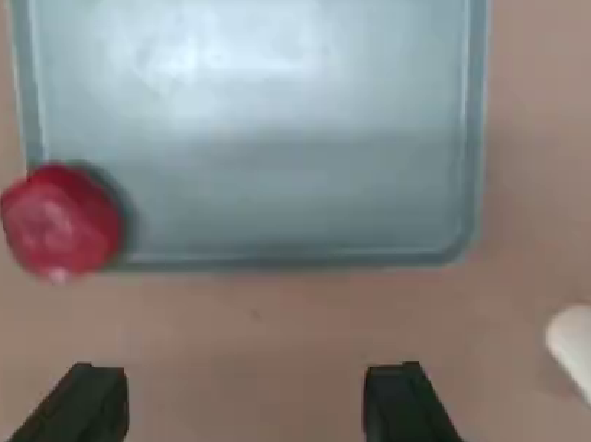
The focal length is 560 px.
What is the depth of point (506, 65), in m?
0.432
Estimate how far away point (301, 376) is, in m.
0.479
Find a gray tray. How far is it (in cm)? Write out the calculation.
Position in the image: (252, 91)
Endpoints: (18, 112), (485, 97)
Size in pixels = √((485 - 18)² + (112 - 97)²) = 467 px
Real size ≈ 36.1 cm
Depth = focal length · real size / size in pixels = 560 · 36.1 / 467 = 43.3 cm
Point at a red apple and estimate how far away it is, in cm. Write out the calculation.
Position in the image: (59, 220)
Endpoints: (27, 175), (94, 272)
Size in pixels = √((94 - 27)² + (272 - 175)²) = 118 px
Real size ≈ 8.1 cm
Depth = focal length · real size / size in pixels = 560 · 8.1 / 118 = 38.4 cm
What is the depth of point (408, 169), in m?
0.445
